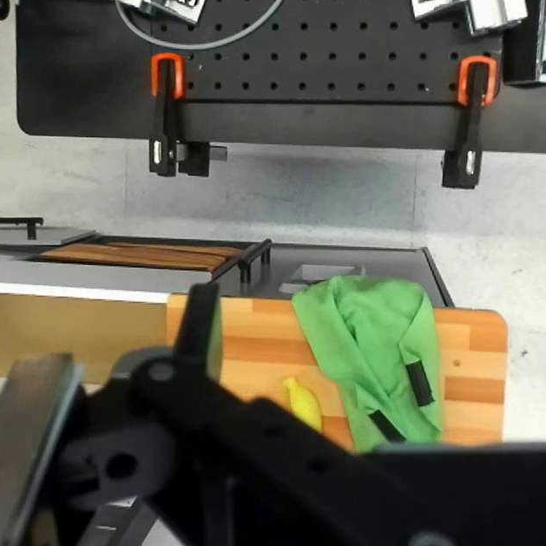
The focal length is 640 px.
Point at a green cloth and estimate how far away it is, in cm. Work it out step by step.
Pixel: (364, 317)
Edge pixels: (320, 368), (438, 352)
Span in the image = √((438 − 320)² + (368 − 352)²) = 119 px
Actual span ≈ 13.3 cm
Distance from the camera = focal length × actual span ÷ span in the image = 640 × 13.3 ÷ 119 = 71.5 cm
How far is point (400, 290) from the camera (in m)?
0.716
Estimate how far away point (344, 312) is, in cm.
71.8
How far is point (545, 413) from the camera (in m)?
1.255
